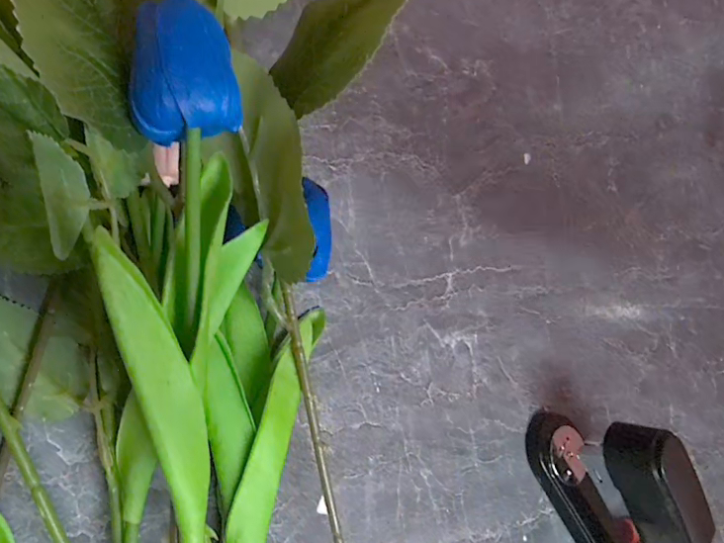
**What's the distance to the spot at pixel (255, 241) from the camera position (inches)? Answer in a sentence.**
The camera is separated from the spot at pixel (255, 241) by 9.1 inches.

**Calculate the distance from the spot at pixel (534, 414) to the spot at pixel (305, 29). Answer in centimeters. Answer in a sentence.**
The spot at pixel (534, 414) and the spot at pixel (305, 29) sit about 23.4 centimeters from each other.

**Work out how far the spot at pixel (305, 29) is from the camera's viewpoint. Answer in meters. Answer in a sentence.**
From the viewpoint of this photo, the spot at pixel (305, 29) is 0.284 meters away.

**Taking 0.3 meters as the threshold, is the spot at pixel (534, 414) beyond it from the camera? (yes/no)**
yes

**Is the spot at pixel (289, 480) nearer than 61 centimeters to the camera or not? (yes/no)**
yes

